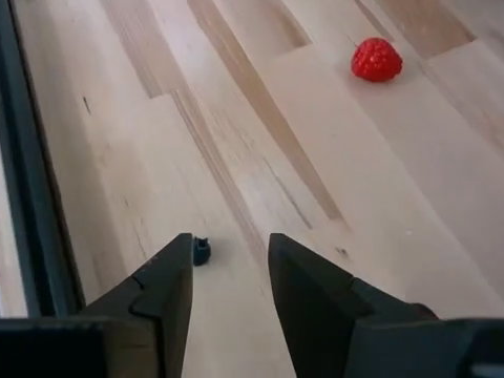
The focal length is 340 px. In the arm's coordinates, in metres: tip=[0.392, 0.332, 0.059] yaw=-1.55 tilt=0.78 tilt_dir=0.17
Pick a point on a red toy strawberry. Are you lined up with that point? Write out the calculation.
Red toy strawberry: pixel (377, 61)
Where the gripper would land, going straight down: (246, 283)
Error right in the image ≈ 0.084 m
Error up in the image ≈ 0.121 m
Image right, in the arm's axes = (cos(yaw), sin(yaw)) = (cos(-1.55), sin(-1.55)) = (0.021, -1.000)
Image up, in the arm's axes = (-sin(yaw), cos(yaw)) = (1.000, 0.021)
Move = error right × image right + error up × image up = 0.084 × (0.021, -1.000) + 0.121 × (1.000, 0.021) = (0.123, -0.081) m
Goal = tip + move = (0.392, 0.332) + (0.123, -0.081) = (0.515, 0.251) m
Distance to move = √(0.123² + (-0.081)²) = 0.147 m
Lined up (within 0.02 m)? 0.147 ≥ 0.02, so no
